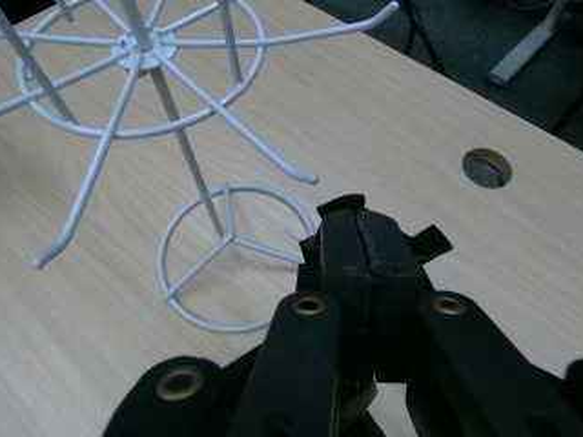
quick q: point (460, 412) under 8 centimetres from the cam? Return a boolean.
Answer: True
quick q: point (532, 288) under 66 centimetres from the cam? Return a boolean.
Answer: True
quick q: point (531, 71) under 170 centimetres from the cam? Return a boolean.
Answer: True
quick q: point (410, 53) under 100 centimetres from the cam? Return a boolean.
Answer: False
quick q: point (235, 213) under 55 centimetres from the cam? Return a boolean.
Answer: True
